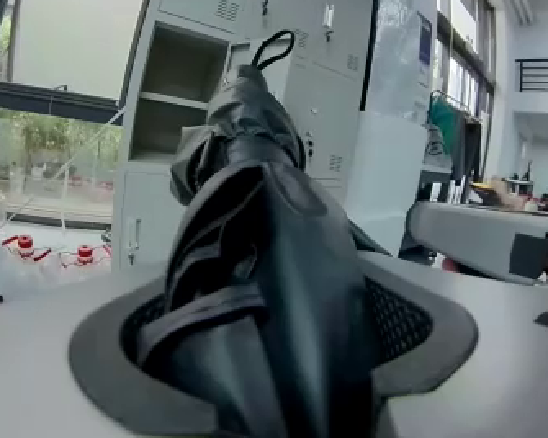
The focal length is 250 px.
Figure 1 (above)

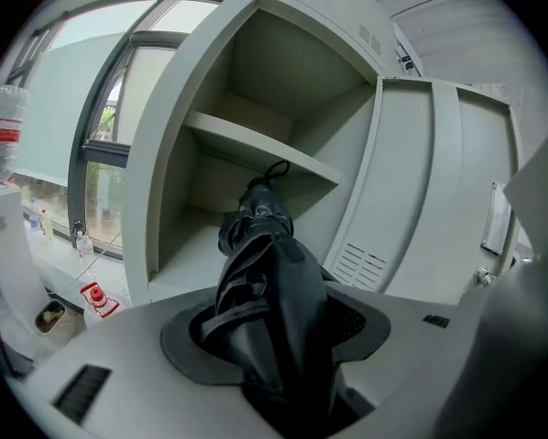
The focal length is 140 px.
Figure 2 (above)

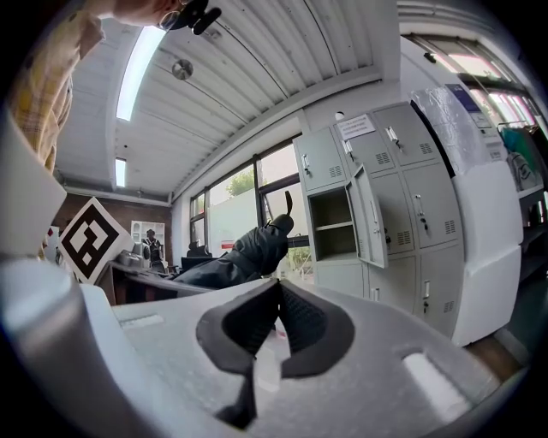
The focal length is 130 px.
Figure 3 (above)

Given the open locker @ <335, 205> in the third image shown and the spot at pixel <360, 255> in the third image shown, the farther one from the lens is the open locker @ <335, 205> in the third image shown.
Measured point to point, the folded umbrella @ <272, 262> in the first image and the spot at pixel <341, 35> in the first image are 1.09 m apart.
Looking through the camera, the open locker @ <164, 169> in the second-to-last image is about 0.12 m away.
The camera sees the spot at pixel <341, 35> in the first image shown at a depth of 0.81 m.
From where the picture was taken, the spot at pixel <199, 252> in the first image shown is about 0.09 m away.
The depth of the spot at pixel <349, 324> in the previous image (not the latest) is 0.07 m.
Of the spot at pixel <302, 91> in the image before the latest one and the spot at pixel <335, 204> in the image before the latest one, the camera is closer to the spot at pixel <335, 204> in the image before the latest one.
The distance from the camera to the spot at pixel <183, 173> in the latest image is 2.88 m.
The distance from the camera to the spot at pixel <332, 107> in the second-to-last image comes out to 0.29 m.
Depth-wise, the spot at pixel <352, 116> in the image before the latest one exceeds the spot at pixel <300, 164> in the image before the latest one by 0.03 m.
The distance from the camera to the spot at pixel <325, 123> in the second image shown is 0.31 m.
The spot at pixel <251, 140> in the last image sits 1.88 m from the camera.
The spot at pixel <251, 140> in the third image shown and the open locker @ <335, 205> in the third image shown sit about 1.65 m from each other.
